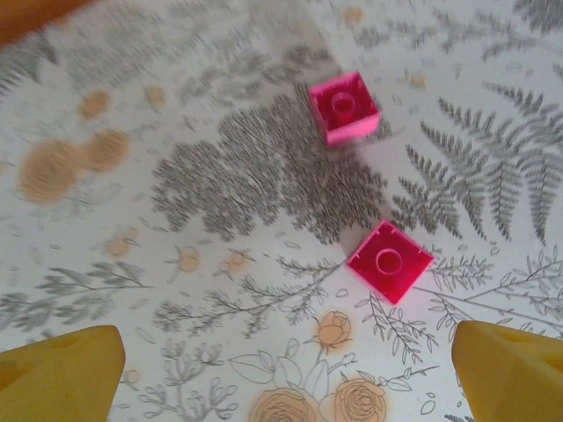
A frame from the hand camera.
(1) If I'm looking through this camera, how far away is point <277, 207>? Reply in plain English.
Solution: About 0.21 m from the camera.
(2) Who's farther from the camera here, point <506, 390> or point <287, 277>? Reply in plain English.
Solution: That's point <287, 277>.
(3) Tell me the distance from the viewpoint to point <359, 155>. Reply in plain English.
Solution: Estimated at 0.21 m.
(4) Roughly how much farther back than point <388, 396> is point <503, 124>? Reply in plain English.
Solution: 0.03 m more distance.
